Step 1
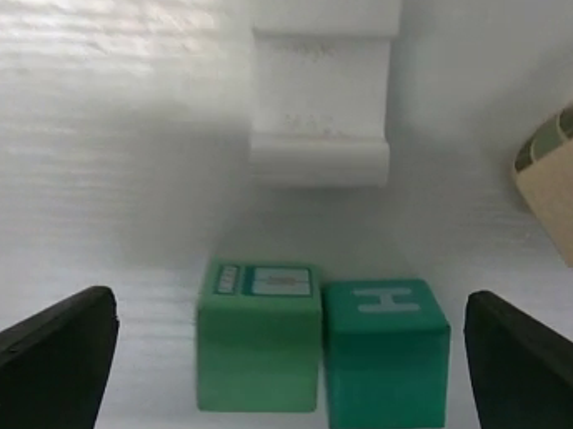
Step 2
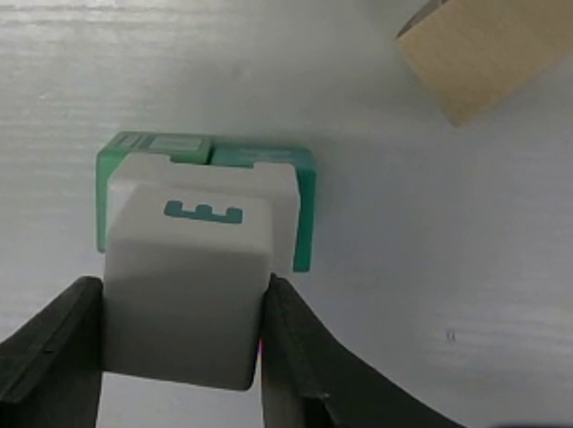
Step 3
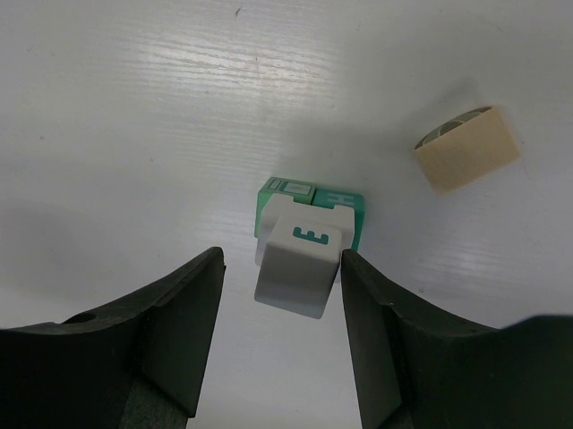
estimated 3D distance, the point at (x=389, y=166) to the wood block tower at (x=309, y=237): 86 millimeters
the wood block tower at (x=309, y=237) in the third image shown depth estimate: 148 millimeters
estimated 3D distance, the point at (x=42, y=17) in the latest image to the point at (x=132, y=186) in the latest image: 110 millimeters
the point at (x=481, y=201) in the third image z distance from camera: 207 millimeters
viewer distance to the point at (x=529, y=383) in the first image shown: 103 millimeters
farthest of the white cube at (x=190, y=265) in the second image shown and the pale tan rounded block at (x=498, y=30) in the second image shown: the pale tan rounded block
